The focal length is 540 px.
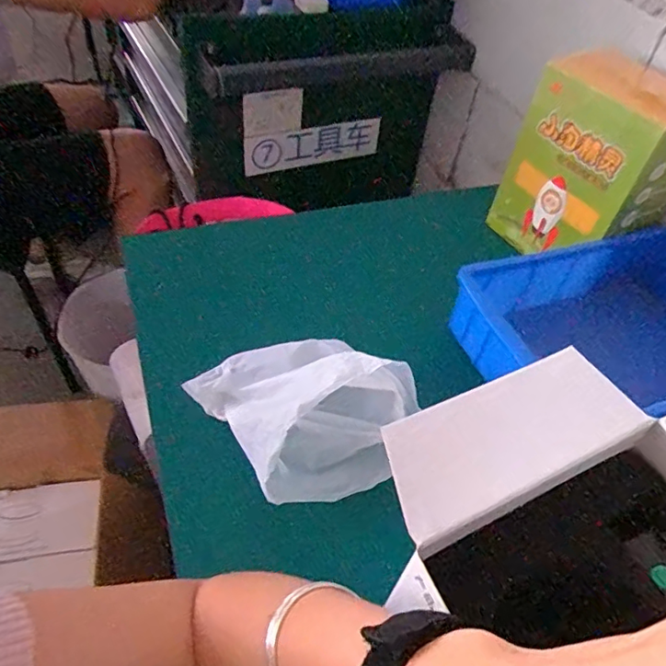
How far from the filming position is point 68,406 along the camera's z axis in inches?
42.07

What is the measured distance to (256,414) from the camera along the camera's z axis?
0.443m

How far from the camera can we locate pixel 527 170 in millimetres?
630

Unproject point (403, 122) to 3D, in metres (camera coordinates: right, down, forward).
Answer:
(0.132, -0.395, 1.007)

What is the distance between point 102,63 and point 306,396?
704 mm

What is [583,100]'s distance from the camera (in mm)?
550

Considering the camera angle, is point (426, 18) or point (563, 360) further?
point (426, 18)

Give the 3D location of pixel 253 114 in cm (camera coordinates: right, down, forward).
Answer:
(-12.6, -34.5, 84.6)

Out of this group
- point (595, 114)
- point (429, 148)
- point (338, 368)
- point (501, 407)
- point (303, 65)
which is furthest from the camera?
point (429, 148)

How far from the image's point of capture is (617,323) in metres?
0.602

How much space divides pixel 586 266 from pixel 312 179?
0.586 metres

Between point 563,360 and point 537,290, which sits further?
point 537,290

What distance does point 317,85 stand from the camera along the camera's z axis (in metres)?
0.875

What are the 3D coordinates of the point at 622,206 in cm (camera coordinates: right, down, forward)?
(30.0, -13.1, 55.6)

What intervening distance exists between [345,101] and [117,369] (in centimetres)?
65.0

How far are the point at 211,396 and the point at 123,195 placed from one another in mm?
750

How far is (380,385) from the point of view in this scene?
1.401 ft

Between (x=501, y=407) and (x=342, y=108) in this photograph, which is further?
(x=342, y=108)

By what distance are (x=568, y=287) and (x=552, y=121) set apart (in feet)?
0.589

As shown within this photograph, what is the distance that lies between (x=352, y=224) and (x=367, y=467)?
1.300 ft

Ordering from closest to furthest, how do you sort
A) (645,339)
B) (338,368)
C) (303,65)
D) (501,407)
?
(501,407)
(338,368)
(645,339)
(303,65)

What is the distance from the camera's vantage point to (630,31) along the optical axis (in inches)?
24.13

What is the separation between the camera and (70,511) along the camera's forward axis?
97.0cm
